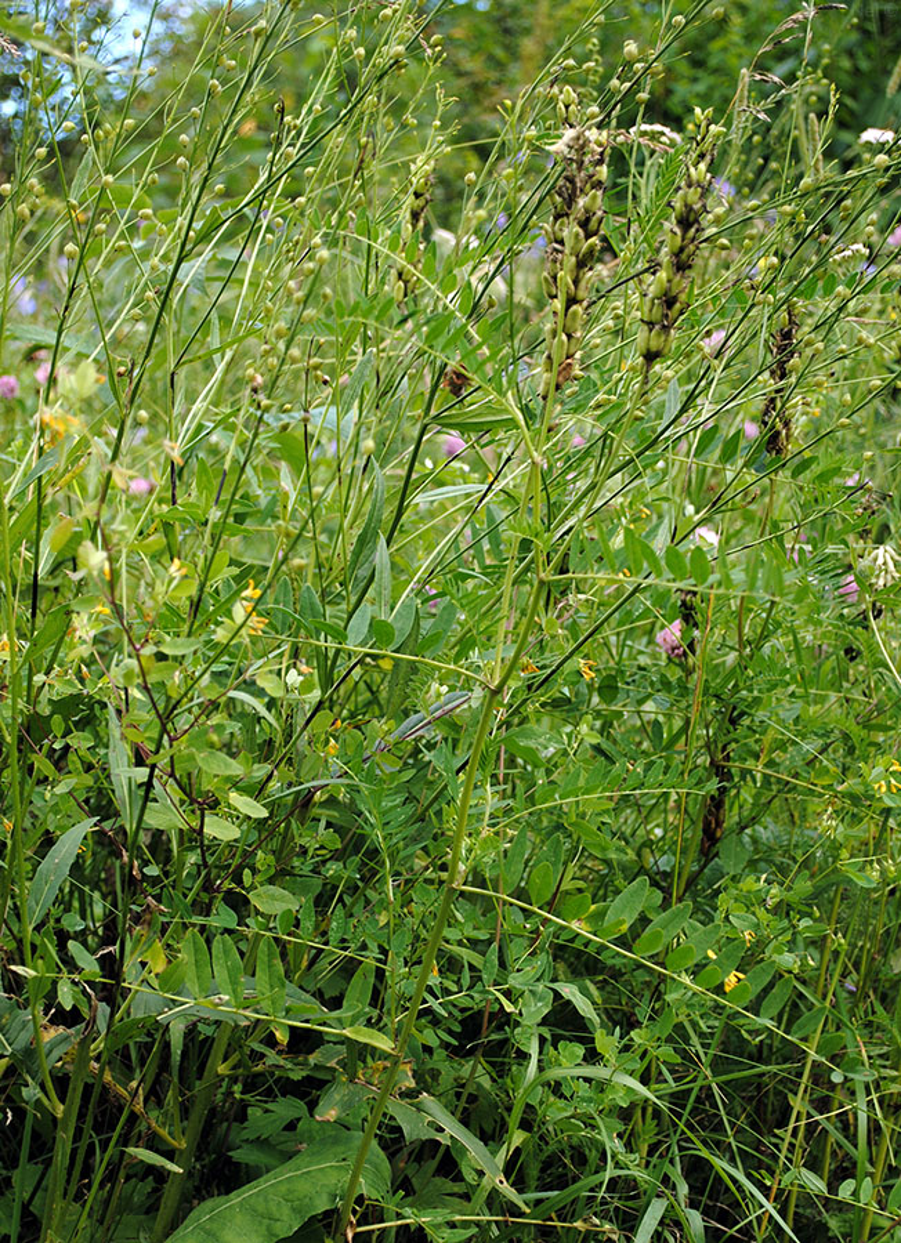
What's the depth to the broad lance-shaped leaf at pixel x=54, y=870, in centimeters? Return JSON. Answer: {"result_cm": 58.2}
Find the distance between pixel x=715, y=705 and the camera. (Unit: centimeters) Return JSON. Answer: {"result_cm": 75.3}
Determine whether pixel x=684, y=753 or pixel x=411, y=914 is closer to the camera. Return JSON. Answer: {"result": "pixel x=411, y=914"}
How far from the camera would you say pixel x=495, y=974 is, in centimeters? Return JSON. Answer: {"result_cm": 61.5}
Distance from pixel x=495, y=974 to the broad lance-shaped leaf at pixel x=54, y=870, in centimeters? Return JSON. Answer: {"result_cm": 15.7}
